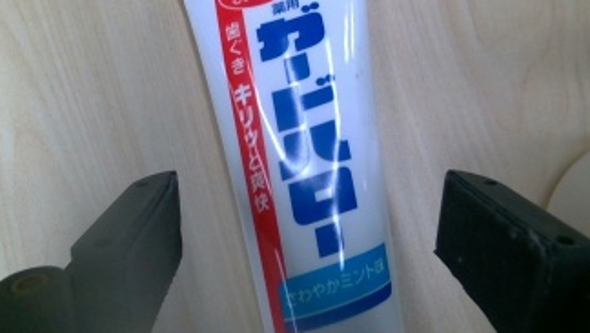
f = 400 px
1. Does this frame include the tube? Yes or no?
Yes.
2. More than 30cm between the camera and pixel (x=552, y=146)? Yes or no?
No.
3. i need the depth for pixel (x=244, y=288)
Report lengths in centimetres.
Approximately 13.8cm.
